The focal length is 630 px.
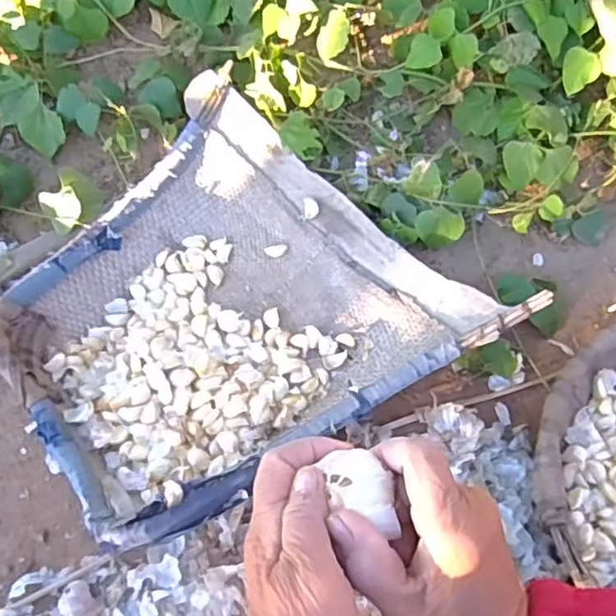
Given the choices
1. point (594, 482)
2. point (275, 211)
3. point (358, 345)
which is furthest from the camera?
point (275, 211)

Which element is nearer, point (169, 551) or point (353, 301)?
point (169, 551)

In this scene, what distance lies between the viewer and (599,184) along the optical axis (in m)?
0.970

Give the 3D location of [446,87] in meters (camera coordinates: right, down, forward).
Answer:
(0.223, -0.357, 0.999)

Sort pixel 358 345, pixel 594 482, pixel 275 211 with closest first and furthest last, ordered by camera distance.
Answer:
pixel 594 482 < pixel 358 345 < pixel 275 211

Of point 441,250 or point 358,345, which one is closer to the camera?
point 358,345

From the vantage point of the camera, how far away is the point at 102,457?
784mm

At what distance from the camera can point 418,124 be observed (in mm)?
996

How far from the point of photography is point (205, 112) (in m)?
0.969

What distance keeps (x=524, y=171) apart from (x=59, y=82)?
76.1cm

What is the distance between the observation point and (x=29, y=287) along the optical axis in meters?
0.835

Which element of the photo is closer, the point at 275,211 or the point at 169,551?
the point at 169,551

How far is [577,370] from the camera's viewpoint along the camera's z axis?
2.548 ft

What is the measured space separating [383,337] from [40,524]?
0.491 m

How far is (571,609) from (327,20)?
3.091 ft

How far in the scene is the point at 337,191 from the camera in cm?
94.0

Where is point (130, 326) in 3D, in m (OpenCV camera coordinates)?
(-0.248, 0.025, 0.892)

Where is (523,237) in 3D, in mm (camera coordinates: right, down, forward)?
(329, -107, 948)

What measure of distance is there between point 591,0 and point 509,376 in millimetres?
567

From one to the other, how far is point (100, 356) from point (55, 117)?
1.376 feet

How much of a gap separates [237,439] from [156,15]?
770 mm

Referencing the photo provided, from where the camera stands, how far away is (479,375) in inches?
33.86

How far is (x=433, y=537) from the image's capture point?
287 millimetres
